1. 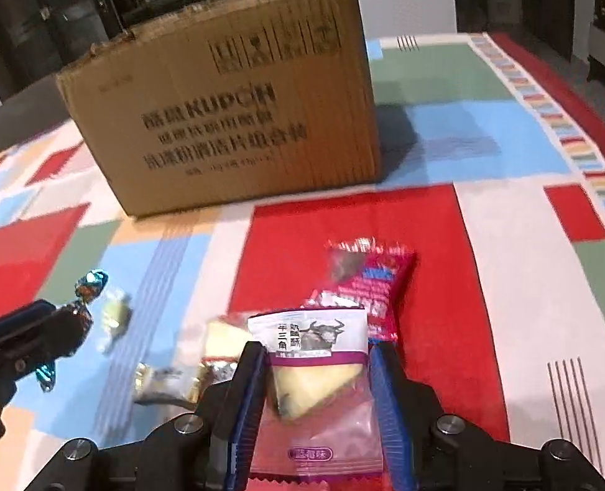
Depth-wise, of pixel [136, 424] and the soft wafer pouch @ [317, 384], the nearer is the soft wafer pouch @ [317, 384].
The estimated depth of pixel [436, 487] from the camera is 2.4 in.
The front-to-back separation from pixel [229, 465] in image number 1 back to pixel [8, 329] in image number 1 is 2.5 in.
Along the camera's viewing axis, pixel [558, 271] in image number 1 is 7.8 in out.
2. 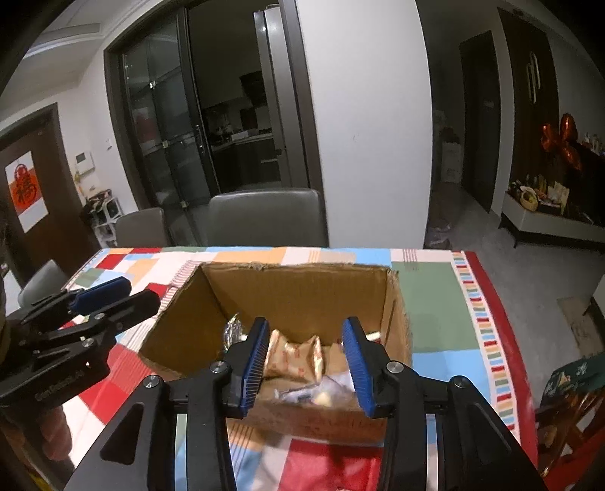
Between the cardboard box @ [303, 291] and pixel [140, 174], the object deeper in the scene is pixel [140, 174].
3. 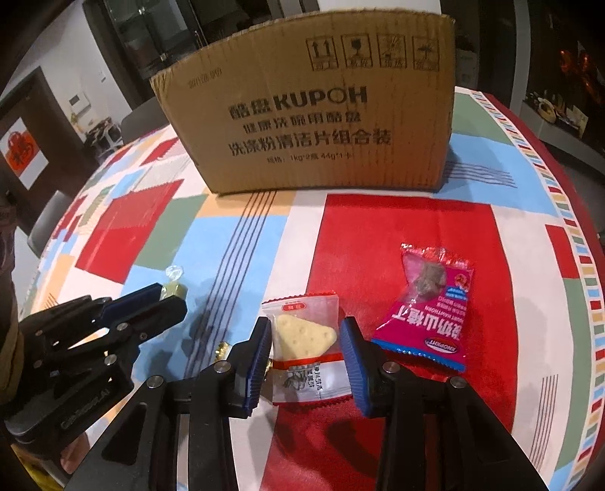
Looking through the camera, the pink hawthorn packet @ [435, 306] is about 4.4 in away.
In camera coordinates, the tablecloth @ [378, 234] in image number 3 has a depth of 6.8 in.
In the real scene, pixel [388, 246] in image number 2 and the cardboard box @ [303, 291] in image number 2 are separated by 48.3 in, point to point.
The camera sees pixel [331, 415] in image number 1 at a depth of 4.3 in.
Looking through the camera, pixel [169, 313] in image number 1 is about 9.8 in away.
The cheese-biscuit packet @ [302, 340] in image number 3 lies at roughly 4.6 in from the camera.
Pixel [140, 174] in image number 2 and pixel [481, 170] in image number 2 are 138.9 in apart.
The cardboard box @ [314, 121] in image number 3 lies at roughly 5.8 in from the camera.
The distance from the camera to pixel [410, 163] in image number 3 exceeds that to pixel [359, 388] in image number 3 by 3.4 in.
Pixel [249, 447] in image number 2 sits 8.3 in from the camera.
